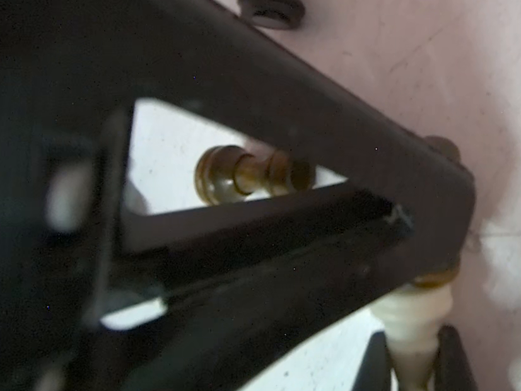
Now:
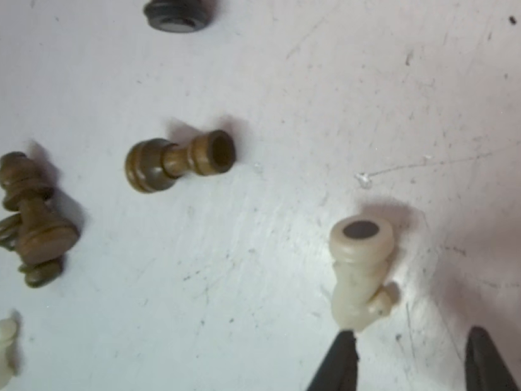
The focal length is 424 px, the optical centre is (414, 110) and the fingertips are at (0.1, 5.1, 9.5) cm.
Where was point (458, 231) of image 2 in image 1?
out of view
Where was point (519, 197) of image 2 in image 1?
out of view
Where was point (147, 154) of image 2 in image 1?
[220, 161]
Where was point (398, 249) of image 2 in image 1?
[508, 342]
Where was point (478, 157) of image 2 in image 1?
out of view
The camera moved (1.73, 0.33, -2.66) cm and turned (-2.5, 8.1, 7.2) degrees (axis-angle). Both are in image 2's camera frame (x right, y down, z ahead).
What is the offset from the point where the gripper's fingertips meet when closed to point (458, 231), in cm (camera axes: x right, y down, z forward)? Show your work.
Same point in image 1: out of view, so can't triangulate
Depth by eye ≈ 11.8 cm
Right of the camera ≈ 1.2 cm
Down from the camera ≈ 3.2 cm
From the fingertips = (right, down, depth) - fingertips = (1.2, 3.2, 11.8) - (0.1, 5.1, 9.5) = (1.1, -1.9, 2.3) cm
Would the fingertips close on that exact spot? no
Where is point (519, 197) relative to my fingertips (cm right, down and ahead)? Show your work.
Same point in image 1: out of view, so can't triangulate
Depth by eye ≈ 11.2 cm
Right of the camera = (x - centre x) * depth / focal length = (519 - 414) * 11.2 / 424 = 2.8 cm
Down from the camera = (y - centre y) * depth / focal length = (197 - 110) * 11.2 / 424 = 2.3 cm
From the fingertips = (right, down, depth) - fingertips = (2.8, 2.3, 11.2) - (0.1, 5.1, 9.5) = (2.7, -2.8, 1.7) cm
Would the fingertips close on that exact spot? no
